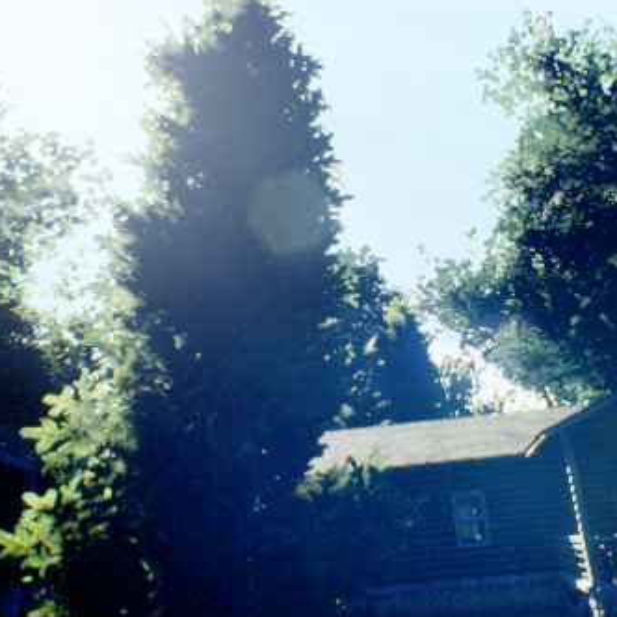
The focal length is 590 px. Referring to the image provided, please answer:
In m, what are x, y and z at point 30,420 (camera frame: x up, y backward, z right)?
(-7.09, -41.35, -17.55)

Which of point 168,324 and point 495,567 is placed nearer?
point 168,324

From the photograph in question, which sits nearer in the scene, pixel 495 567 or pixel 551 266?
pixel 495 567

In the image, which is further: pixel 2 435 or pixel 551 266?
pixel 551 266

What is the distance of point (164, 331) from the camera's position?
982 centimetres

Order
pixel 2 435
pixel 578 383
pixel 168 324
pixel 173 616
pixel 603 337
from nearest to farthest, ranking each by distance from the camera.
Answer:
pixel 173 616 < pixel 168 324 < pixel 2 435 < pixel 603 337 < pixel 578 383

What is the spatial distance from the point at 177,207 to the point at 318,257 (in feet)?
7.81

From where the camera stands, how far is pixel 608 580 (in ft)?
47.2

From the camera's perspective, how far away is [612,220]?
26.8 m

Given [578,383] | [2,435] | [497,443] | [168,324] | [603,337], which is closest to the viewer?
[168,324]

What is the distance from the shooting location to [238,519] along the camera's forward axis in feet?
29.8

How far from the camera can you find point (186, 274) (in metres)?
9.19

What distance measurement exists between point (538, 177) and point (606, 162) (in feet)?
12.7

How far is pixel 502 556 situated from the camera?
18.1m

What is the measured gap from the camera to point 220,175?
9903 millimetres

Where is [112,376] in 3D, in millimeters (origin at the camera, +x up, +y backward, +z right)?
(-1057, -10116, -3077)

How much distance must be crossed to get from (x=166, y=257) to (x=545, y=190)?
23.2m

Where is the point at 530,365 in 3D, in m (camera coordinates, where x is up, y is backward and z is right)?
(-3.75, -38.57, 15.01)

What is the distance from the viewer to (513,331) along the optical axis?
35.2 metres

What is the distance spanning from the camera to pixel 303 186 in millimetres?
9412

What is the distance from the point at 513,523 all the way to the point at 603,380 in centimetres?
1591

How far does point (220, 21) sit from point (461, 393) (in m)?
68.5

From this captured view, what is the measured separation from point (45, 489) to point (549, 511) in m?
14.9
